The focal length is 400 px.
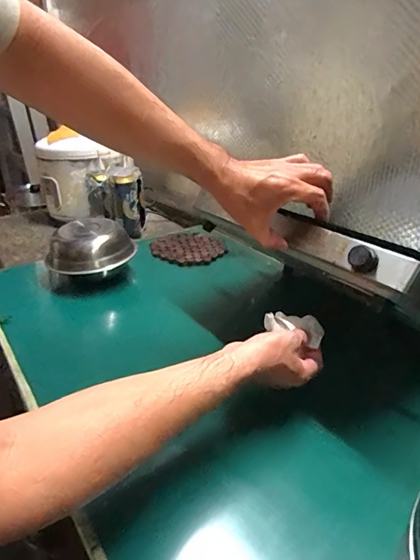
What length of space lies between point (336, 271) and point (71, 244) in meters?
0.531

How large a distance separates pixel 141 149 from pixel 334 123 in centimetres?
44.9

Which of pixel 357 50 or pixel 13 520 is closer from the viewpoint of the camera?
pixel 13 520

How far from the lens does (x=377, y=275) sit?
424 millimetres

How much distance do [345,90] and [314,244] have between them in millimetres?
388

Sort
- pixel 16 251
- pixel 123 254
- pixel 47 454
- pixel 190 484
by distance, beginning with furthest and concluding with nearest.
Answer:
pixel 16 251, pixel 123 254, pixel 190 484, pixel 47 454

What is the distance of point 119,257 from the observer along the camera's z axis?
0.805 metres

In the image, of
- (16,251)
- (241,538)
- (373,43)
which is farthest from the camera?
(16,251)

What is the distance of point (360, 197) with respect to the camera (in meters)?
0.745

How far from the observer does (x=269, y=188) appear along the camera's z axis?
472 mm

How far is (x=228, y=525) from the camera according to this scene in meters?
0.396

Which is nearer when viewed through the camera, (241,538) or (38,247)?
(241,538)

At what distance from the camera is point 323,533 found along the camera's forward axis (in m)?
0.387

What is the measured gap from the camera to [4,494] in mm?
241

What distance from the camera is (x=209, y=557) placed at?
0.369m

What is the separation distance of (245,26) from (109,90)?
1.892 ft

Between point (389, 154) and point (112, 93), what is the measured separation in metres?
0.487

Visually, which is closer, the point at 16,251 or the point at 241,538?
the point at 241,538

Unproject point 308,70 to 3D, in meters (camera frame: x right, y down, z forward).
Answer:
(0.188, -0.397, 0.767)

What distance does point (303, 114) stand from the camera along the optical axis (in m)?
0.800

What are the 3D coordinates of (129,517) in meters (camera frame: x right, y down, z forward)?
(-0.079, 0.233, 0.391)

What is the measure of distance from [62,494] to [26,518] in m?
0.024

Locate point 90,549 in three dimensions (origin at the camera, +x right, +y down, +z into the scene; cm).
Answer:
(-10.8, 24.3, 35.9)
